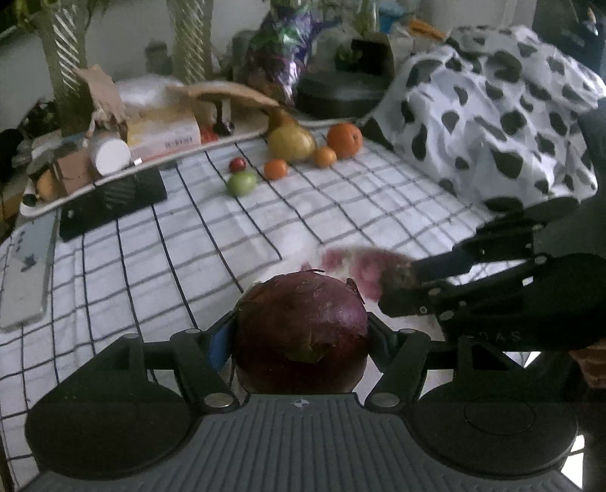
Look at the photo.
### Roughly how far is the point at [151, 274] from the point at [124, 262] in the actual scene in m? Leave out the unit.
0.04

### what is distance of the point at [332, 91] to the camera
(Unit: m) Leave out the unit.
0.40

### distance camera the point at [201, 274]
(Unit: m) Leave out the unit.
0.23

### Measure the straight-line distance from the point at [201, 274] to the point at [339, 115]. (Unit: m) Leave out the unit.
0.35

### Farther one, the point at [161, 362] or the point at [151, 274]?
point at [151, 274]

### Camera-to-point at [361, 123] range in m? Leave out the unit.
0.44

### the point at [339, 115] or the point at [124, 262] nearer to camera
point at [124, 262]

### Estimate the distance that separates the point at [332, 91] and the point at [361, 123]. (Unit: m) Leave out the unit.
0.08

